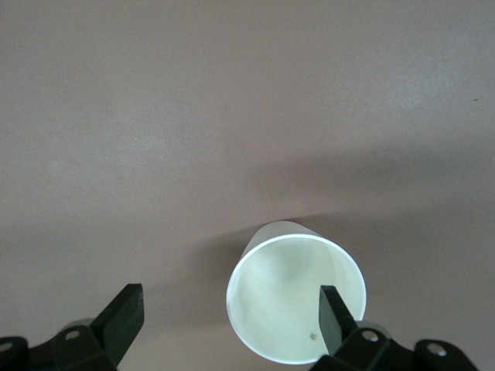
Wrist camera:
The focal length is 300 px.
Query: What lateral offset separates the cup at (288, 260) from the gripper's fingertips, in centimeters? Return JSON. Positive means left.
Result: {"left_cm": -4}
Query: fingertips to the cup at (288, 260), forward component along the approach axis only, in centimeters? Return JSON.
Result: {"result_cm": 8}
